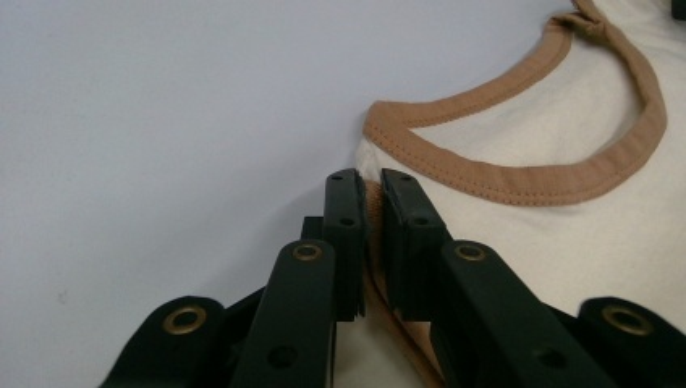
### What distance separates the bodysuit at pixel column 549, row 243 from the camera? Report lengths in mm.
97 mm

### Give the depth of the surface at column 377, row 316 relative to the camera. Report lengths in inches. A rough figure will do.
3 in

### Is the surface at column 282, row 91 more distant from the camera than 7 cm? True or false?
true

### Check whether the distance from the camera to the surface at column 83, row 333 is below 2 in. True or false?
false

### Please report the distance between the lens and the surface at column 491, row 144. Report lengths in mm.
112 mm

